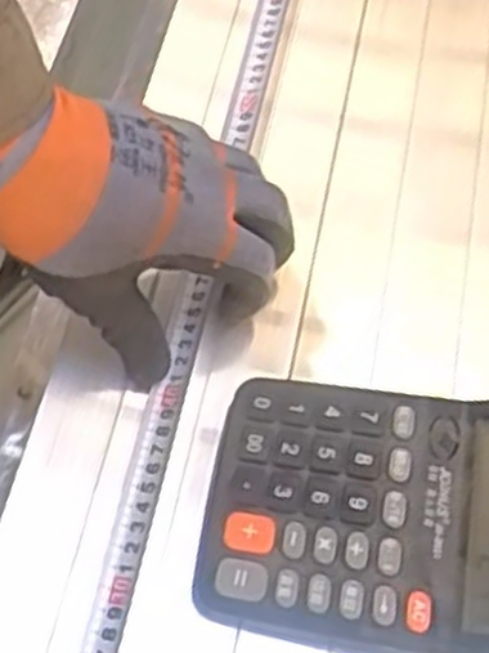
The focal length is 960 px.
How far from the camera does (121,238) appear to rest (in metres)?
0.43

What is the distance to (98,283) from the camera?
17.34 inches

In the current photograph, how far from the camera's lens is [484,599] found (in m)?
0.41

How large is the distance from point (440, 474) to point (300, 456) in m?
0.06

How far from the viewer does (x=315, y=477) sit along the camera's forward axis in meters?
0.45

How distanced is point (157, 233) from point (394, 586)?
0.18 m

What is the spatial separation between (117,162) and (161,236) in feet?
0.12

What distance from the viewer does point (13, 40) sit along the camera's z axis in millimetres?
392

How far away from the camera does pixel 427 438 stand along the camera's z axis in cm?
45.4

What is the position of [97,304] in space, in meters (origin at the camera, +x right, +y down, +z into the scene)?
(-0.070, -0.010, 0.450)

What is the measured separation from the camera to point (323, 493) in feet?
1.46

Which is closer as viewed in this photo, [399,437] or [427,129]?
[427,129]

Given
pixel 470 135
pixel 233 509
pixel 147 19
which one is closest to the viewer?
pixel 470 135

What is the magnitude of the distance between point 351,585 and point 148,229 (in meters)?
0.18

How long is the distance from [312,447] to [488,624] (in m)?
0.11

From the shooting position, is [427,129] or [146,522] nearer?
[427,129]

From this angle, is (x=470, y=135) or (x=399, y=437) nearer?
(x=470, y=135)

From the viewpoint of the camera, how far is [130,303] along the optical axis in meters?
0.46

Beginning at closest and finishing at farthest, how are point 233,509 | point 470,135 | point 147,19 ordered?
point 470,135 → point 233,509 → point 147,19

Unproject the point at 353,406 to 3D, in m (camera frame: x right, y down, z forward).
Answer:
(0.051, 0.038, 0.464)

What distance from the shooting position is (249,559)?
1.425 feet

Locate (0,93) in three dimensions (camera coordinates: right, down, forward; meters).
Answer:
(-0.102, -0.097, 0.391)

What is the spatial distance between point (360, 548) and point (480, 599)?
5.3 cm
